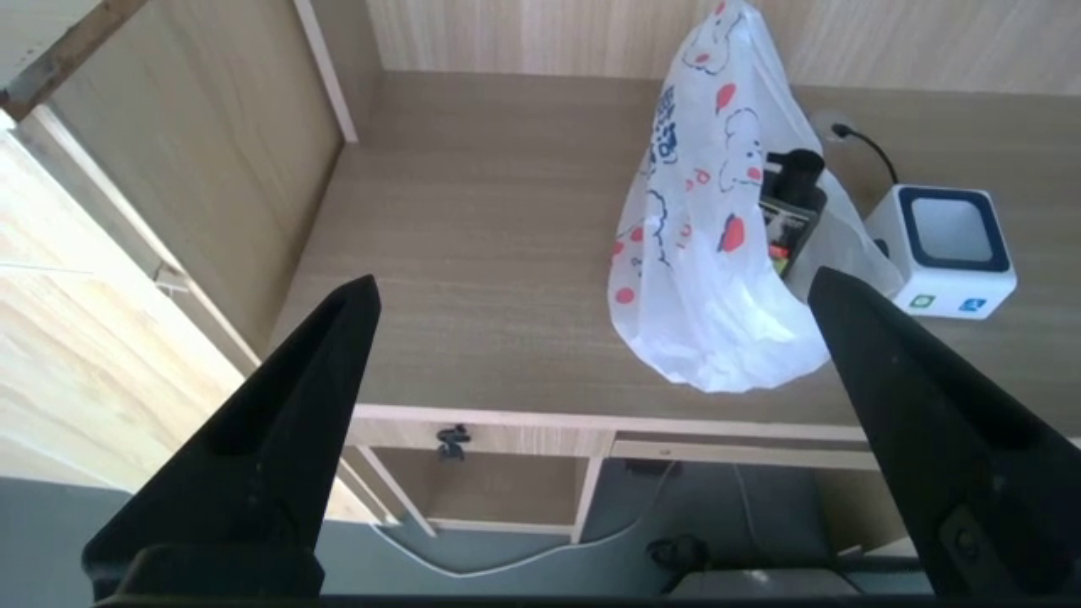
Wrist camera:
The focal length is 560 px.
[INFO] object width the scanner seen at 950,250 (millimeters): 105
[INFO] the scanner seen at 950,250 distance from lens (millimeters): 500
